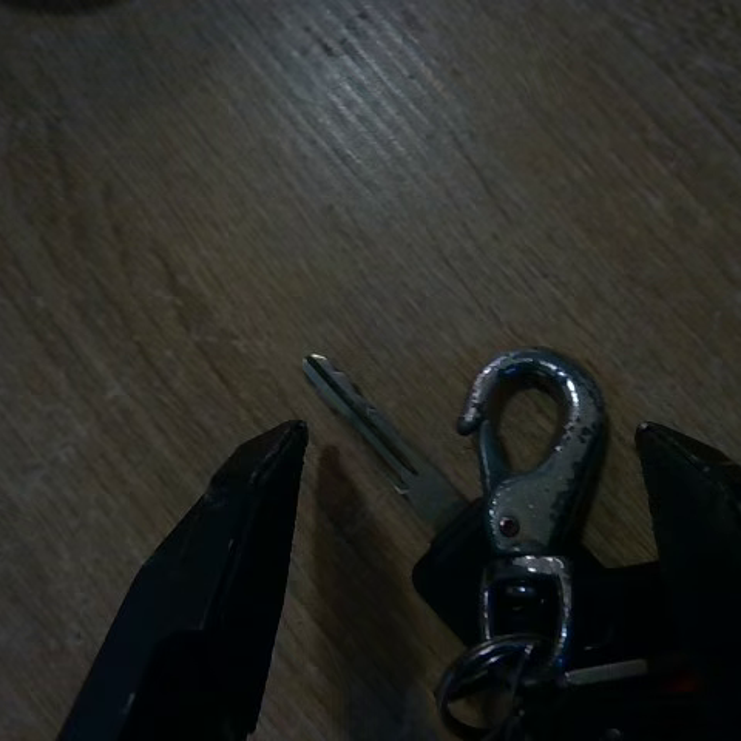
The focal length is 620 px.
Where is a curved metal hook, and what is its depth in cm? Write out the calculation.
Location: (534, 505)
Endpoints: (490, 541), (559, 356)
Apparent size = sqrt((559 - 490)^2 + (541 - 356)^2) = 197 px
Physical size: about 3.7 cm
Depth = focal length * physical size / apparent size = 620 * 3.7 / 197 = 11.6 cm
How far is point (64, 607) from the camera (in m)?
0.138
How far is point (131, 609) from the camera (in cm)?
6.7
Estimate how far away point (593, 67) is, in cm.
12.1
